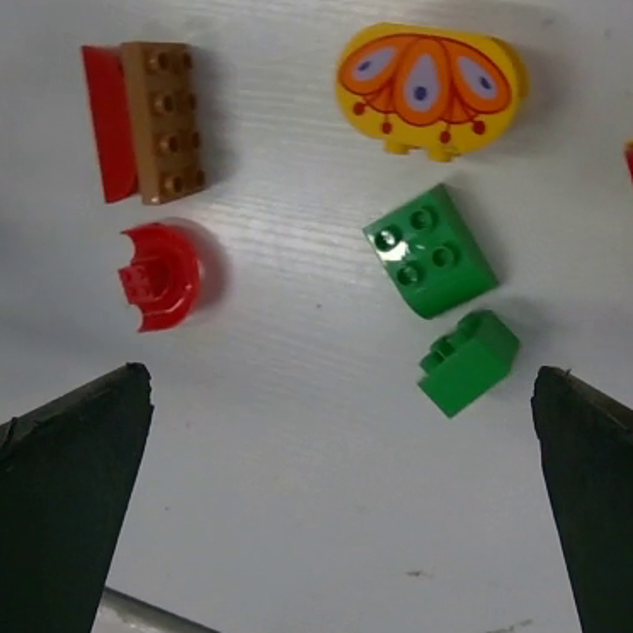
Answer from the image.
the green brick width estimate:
3.6 cm
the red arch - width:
3.9 cm
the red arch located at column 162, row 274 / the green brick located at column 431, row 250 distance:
13.1 cm
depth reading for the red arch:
30.7 cm
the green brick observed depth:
24.9 cm
